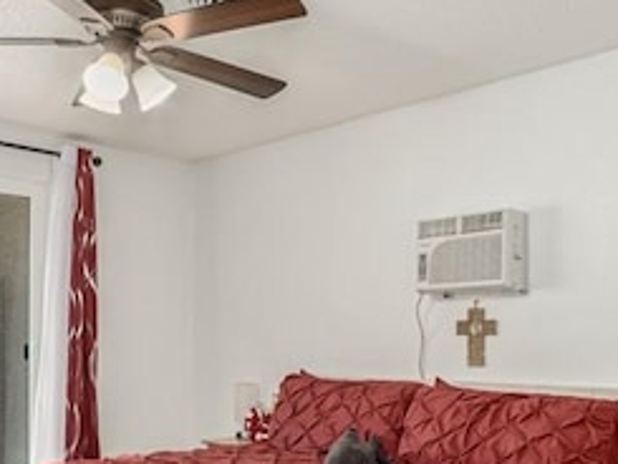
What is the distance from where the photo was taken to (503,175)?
392 centimetres

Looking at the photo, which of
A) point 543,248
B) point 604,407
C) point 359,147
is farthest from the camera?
point 359,147

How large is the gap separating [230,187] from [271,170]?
0.38 m

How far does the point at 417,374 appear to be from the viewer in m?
4.09

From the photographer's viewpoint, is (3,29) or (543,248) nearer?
(3,29)

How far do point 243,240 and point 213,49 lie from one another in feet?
6.14

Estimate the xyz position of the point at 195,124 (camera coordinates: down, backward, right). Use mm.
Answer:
(-592, -4590, -658)

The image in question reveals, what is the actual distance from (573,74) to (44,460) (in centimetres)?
334

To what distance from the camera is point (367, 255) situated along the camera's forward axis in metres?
4.41

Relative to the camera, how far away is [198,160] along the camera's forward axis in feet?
17.9

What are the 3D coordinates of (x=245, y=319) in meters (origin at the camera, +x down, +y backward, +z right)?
(0.56, -5.03, -0.41)

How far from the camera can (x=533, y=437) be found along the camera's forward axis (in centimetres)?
308

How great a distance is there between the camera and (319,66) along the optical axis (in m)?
3.71

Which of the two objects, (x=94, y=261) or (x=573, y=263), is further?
(x=94, y=261)

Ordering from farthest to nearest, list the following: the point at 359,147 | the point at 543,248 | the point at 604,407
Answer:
the point at 359,147 > the point at 543,248 > the point at 604,407

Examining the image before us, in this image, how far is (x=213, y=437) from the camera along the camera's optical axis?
16.9 ft

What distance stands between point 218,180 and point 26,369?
177 cm

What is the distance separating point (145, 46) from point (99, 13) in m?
0.20

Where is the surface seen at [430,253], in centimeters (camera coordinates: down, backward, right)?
(12, -397, 57)

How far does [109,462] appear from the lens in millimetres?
3268

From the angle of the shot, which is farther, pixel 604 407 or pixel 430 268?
pixel 430 268

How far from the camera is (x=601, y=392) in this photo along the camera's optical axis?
11.0 feet

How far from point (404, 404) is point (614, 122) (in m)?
1.48
